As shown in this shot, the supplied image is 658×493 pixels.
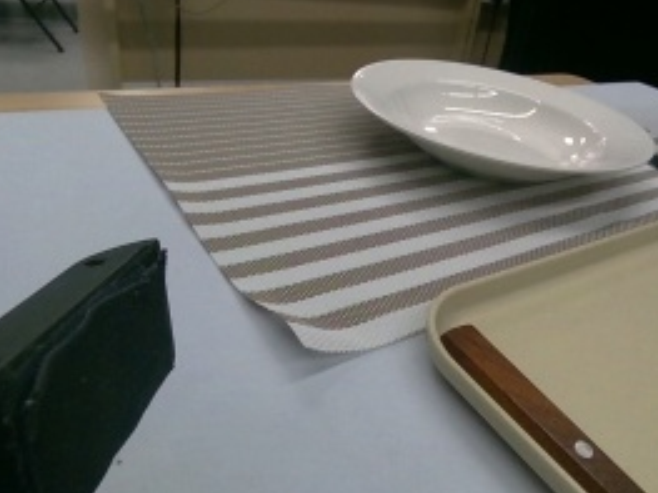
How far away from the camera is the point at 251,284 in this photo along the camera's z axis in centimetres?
23.2

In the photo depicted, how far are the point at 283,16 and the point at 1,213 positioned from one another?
147.8cm

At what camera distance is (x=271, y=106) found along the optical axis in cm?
42.3

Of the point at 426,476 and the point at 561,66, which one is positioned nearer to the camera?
the point at 426,476

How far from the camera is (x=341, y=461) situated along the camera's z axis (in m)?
0.164

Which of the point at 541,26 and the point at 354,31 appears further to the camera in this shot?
the point at 354,31

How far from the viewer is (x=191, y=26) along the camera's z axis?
146.1 centimetres

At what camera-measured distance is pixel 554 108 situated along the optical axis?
422 mm

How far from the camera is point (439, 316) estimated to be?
20.8cm

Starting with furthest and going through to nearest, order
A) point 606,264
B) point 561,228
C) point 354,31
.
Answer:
point 354,31 > point 561,228 > point 606,264

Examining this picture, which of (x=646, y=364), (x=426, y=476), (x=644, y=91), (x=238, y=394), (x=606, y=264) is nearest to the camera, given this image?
(x=426, y=476)

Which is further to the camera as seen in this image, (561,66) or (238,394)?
(561,66)

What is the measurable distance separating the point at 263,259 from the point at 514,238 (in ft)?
0.450

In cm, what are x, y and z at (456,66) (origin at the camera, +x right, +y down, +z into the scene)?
(11.0, -15.5, 45.9)

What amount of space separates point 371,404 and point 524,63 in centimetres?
163.1

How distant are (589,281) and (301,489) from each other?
0.176 m

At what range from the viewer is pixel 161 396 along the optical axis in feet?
0.588

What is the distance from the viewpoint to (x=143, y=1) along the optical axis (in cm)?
139.0

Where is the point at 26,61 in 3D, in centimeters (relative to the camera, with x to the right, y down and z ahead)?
(-140.0, -86.3, 266.4)

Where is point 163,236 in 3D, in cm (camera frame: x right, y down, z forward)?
(-7.5, -0.5, 25.7)

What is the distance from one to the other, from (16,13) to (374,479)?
3932 millimetres

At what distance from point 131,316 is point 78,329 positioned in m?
0.013

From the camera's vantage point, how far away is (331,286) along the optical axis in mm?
237
